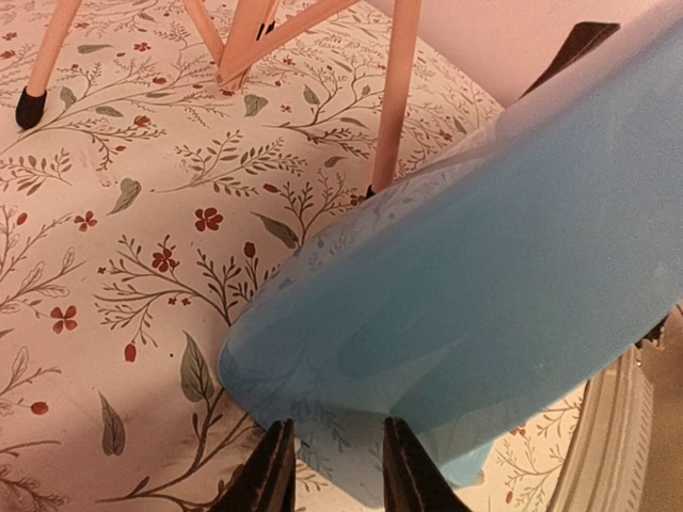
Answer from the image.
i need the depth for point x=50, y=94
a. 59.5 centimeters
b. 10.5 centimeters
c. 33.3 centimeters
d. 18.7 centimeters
d.
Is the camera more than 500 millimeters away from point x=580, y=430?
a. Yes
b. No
b.
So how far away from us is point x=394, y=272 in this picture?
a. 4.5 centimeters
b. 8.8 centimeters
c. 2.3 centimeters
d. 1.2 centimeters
b.
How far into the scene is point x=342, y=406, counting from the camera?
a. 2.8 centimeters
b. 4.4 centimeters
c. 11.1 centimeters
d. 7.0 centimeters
c.
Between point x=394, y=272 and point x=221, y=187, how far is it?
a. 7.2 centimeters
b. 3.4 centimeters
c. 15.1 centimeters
c.
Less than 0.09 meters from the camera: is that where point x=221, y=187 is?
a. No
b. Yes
a.
